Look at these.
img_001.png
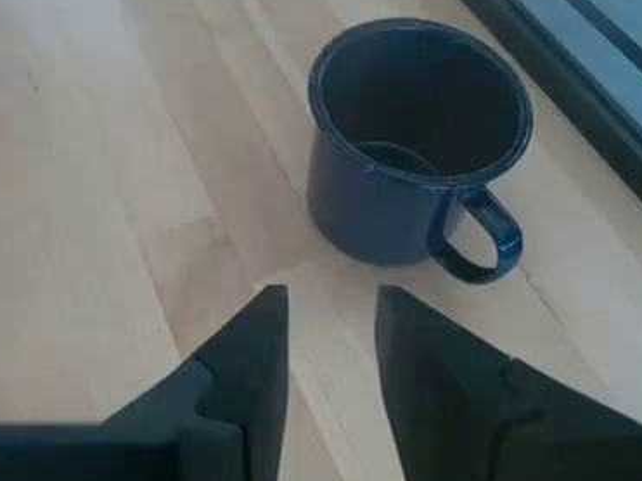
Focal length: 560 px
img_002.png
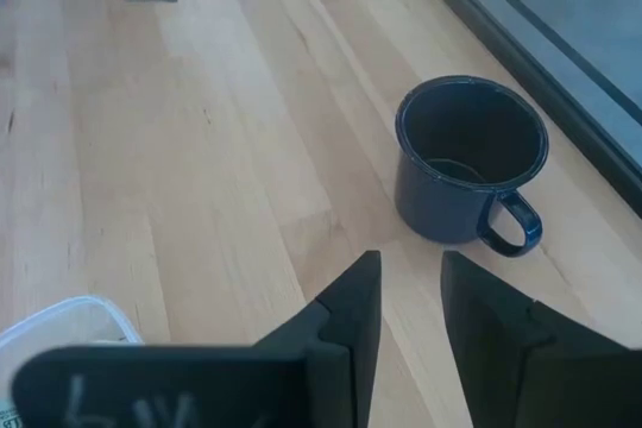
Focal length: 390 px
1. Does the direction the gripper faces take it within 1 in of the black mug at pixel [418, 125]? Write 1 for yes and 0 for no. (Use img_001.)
0
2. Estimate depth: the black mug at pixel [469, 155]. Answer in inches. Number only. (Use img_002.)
12.9
